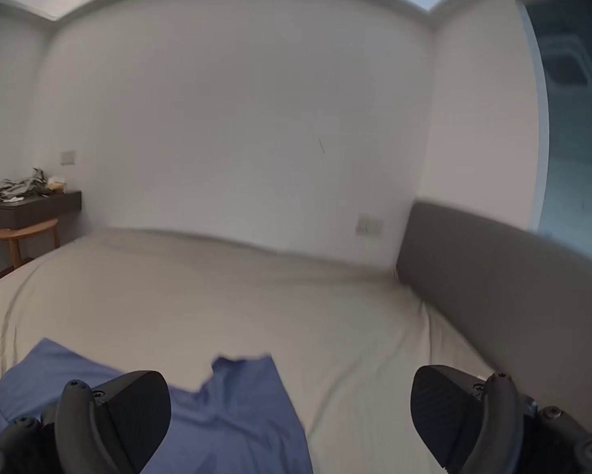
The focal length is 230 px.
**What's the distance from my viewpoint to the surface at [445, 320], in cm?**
About 88 cm.

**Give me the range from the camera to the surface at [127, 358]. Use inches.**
About 15 in.

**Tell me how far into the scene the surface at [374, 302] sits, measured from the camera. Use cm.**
About 95 cm.

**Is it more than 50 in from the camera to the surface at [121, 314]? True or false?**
False.

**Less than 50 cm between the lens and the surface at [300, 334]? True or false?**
False.

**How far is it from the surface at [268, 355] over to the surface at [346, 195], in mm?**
About 1066 mm.

